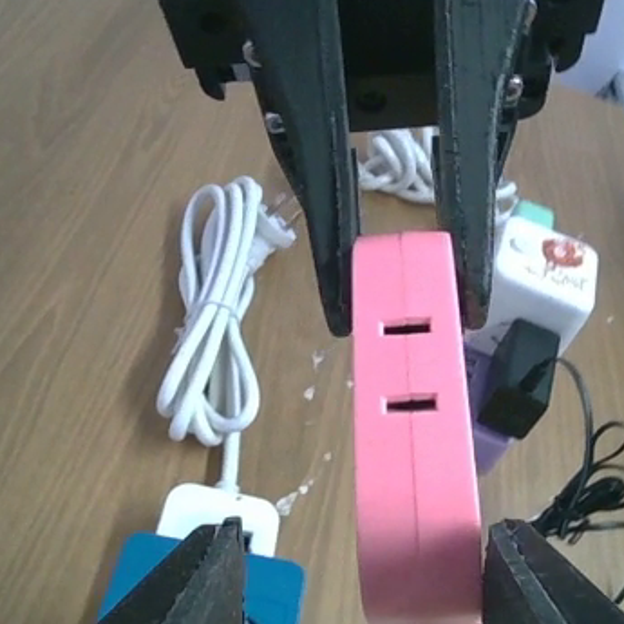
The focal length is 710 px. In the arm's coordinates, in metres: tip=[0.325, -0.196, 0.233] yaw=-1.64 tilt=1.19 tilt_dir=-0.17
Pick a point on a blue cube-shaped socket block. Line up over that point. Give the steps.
Blue cube-shaped socket block: at (275, 581)
Where the gripper would land: (361, 567)
Error right in the image ~ 0.006 m, ignoring height (the point only appears left of the landing spot because of the viewpoint)
Error up in the image ~ 0.049 m
Image right, in the arm's axes = (cos(yaw), sin(yaw)) = (cos(-1.64), sin(-1.64)) = (-0.069, -0.998)
Image up, in the arm's axes = (-sin(yaw), cos(yaw)) = (0.998, -0.069)
Move = error right * image right + error up * image up = 0.006 * (-0.069, -0.998) + 0.049 * (0.998, -0.069) = (0.048, -0.009) m
New position = tip + move = (0.325, -0.196) + (0.048, -0.009) = (0.373, -0.205) m
Distance to move = sqrt(0.048**2 + (-0.009)**2) = 0.049 m
Lined up already (within 0.02 m)? 0.049 >= 0.02, so no
